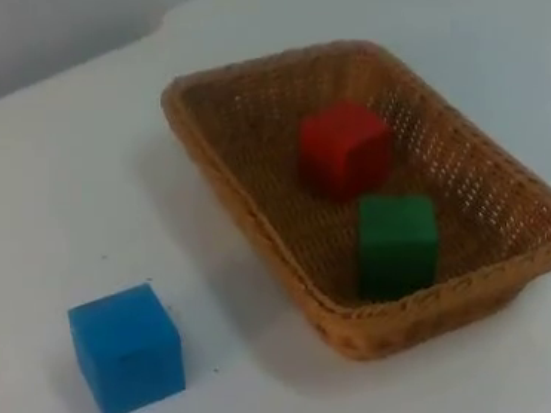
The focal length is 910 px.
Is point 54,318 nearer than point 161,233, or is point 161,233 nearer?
point 54,318

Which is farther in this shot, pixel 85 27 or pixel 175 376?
pixel 85 27

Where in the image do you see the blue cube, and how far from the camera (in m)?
(125,349), 0.509 m

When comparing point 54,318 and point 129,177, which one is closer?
point 54,318

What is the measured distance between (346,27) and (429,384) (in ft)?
1.518

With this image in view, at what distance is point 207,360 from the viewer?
0.566 m

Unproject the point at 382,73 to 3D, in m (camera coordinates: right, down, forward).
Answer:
(0.086, -0.107, 0.734)

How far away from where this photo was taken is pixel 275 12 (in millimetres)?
937

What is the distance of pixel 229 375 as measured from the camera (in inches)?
21.93

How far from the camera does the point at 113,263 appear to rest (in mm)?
638

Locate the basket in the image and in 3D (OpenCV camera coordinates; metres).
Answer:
(511,268), at (0.141, 0.037, 0.536)

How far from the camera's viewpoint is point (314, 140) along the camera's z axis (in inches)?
25.94

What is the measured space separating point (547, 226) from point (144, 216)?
0.289m

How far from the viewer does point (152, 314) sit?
0.530 metres

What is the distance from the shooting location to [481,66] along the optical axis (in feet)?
2.793

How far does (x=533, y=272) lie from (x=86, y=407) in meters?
0.277

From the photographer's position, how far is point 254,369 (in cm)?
56.0

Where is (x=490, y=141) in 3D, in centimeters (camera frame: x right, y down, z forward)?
(15.3, -4.6, 64.4)

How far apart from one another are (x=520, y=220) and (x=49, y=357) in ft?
1.043
